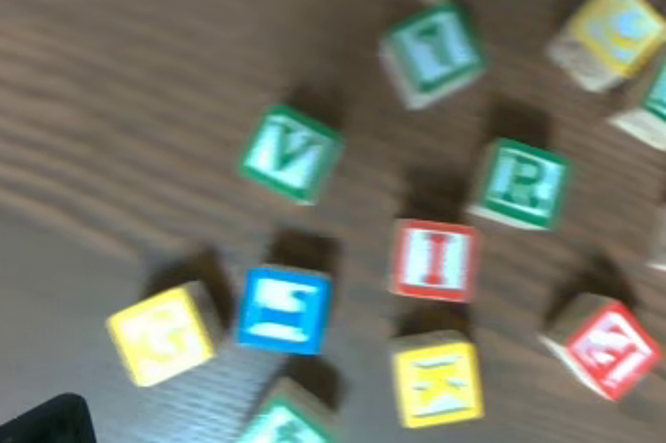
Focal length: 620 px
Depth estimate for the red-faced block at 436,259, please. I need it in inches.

9.5 inches

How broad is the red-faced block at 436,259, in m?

0.032 metres

